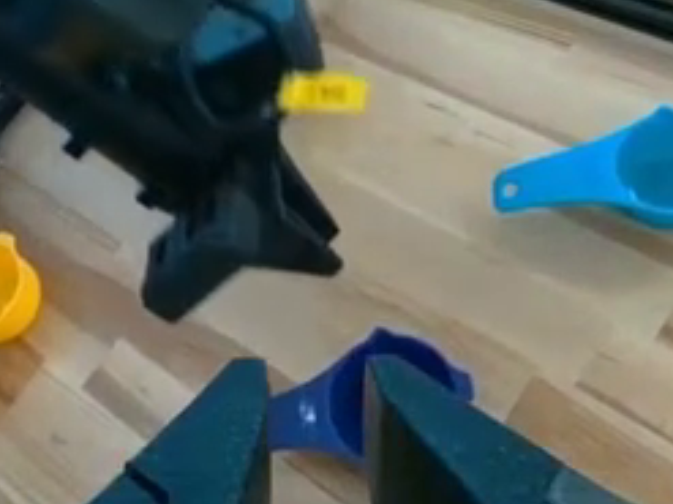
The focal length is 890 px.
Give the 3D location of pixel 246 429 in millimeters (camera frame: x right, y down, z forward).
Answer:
(-9, 17, 83)

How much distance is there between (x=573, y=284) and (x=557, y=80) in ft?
0.483

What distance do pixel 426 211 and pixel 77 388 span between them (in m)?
0.269

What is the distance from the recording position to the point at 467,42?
63.9 cm

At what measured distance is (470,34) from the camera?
641mm

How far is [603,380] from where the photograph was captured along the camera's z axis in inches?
20.51

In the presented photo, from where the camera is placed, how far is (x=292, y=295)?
1.945 ft

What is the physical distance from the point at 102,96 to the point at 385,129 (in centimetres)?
30.5

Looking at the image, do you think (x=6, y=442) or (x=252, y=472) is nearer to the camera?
(x=252, y=472)

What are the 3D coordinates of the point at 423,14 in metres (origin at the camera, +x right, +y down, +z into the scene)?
(0.062, -0.174, 0.659)

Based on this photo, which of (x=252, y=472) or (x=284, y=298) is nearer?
(x=252, y=472)

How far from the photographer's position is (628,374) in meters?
0.519

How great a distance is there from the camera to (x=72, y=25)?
0.298 metres

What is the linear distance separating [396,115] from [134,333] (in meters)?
0.239

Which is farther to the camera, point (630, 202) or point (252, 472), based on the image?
point (630, 202)

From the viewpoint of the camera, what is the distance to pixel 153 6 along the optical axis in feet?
0.981

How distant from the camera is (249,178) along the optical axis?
380 mm
